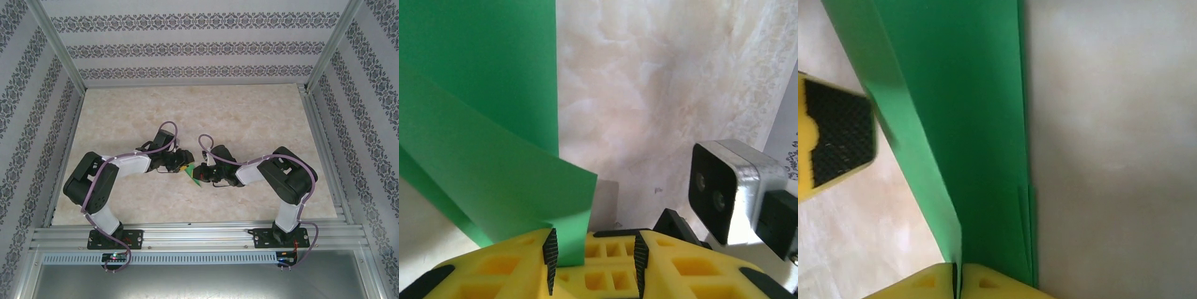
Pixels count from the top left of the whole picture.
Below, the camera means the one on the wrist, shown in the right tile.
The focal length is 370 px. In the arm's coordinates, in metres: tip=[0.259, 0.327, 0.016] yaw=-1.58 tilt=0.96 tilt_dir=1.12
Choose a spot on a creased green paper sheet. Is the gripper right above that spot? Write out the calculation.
Creased green paper sheet: pixel (957, 55)
Where the gripper would land: (980, 276)
Offset right in the picture: about 0.003 m
Offset up in the picture: about 0.056 m
Picture right, in the arm's axes = (cos(yaw), sin(yaw)) = (cos(-1.58), sin(-1.58)) = (-0.009, -1.000)
Picture up, in the arm's axes = (-sin(yaw), cos(yaw)) = (1.000, -0.009)
Move = offset right * picture right + offset up * picture up = 0.003 * (-0.009, -1.000) + 0.056 * (1.000, -0.009) = (0.056, -0.004) m
Goal = tip + move = (0.259, 0.327) + (0.056, -0.004) = (0.315, 0.323) m
Distance to move = sqrt(0.056^2 + (-0.004)^2) = 0.056 m
Lined up (within 0.02 m)? 0.056 >= 0.02, so no
